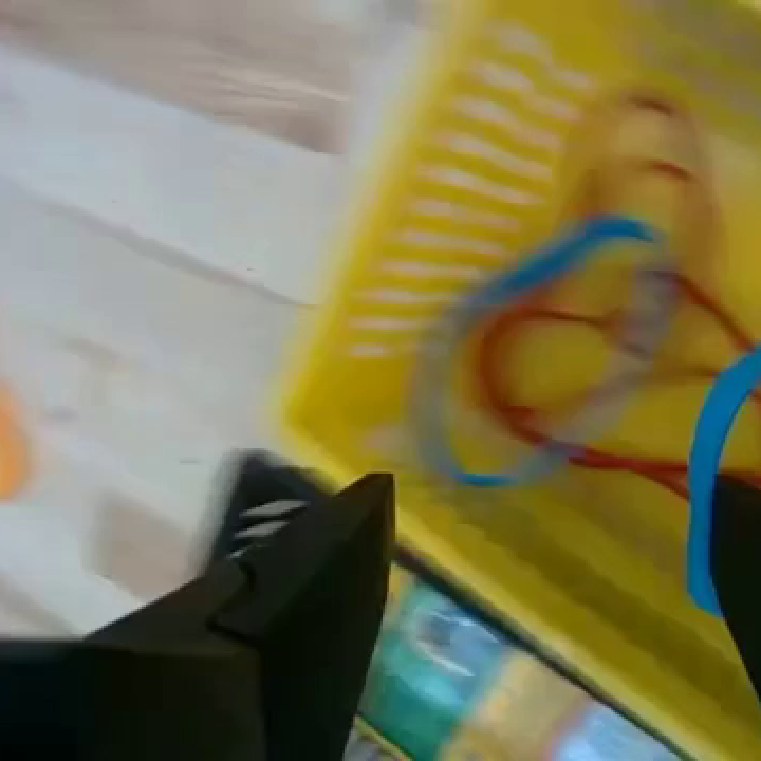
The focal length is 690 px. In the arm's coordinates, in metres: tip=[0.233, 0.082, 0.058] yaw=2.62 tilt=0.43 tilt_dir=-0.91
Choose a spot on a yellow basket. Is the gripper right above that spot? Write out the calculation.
Yellow basket: at (506, 233)
Spot straight below the gripper: (635, 407)
Gap right in the picture ≈ -0.031 m
Gap up in the picture ≈ 0.041 m
Picture right, in the arm's axes = (cos(yaw), sin(yaw)) = (cos(2.62), sin(2.62)) = (-0.867, 0.498)
Picture up, in the arm's axes = (-sin(yaw), cos(yaw)) = (-0.498, -0.867)
Move = gap right * picture right + gap up * picture up = -0.031 * (-0.867, 0.498) + 0.041 * (-0.498, -0.867) = (0.006, -0.051) m
Goal = tip + move = (0.233, 0.082) + (0.006, -0.051) = (0.239, 0.031) m
Distance to move = sqrt(0.006^2 + (-0.051)^2) = 0.051 m
Lined up (within 0.02 m)? 0.051 >= 0.02, so no
